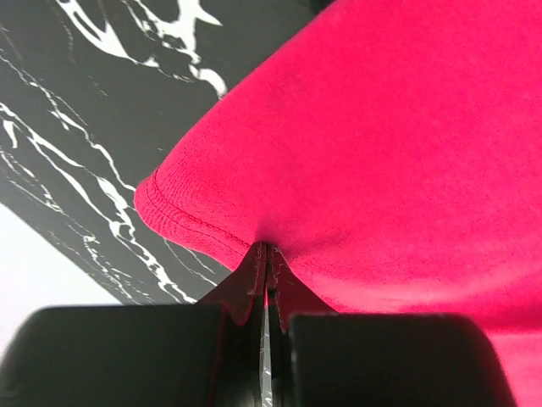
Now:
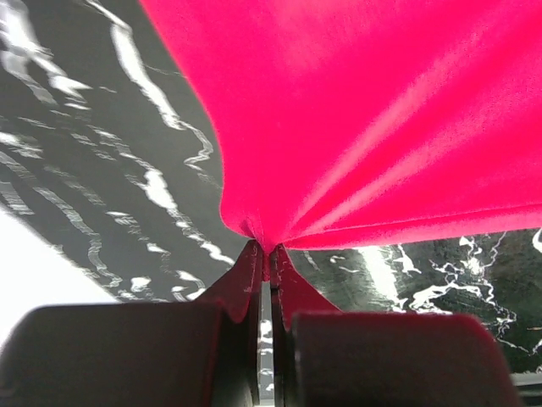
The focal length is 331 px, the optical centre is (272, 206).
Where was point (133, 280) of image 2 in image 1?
hidden
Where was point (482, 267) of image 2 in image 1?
out of view
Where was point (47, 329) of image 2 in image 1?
on the gripper
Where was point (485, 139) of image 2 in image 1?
out of view
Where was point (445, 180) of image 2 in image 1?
out of view
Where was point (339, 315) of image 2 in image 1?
on the gripper
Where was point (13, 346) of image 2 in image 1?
on the gripper
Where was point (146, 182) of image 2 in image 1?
hidden
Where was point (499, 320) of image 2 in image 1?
out of view
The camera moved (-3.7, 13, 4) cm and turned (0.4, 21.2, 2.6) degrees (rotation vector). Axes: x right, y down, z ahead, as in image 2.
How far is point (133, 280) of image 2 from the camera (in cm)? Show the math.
In image 1: hidden, so can't triangulate
Depth by eye ≈ 25.7 cm
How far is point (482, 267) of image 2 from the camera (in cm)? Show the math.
In image 1: out of view, so can't triangulate
Depth by eye ≈ 21.2 cm
